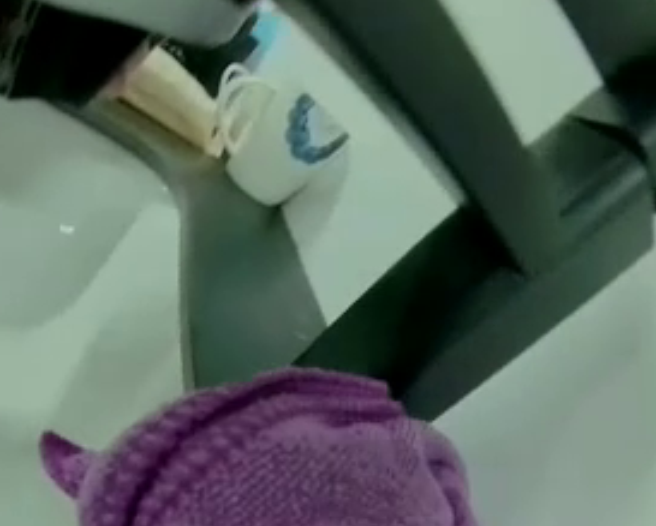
Question: Find the distance between the point at (x=241, y=90) and the camera. A rough figure will do.
Answer: About 314 mm.

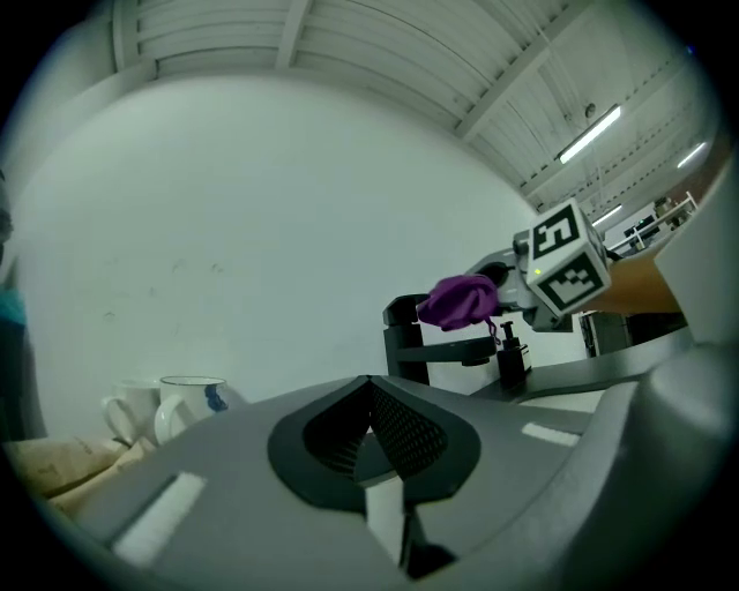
Question: Find the distance between the cloth near (x=460, y=301) and the camera. A rough figure will do.
Answer: About 189 mm.

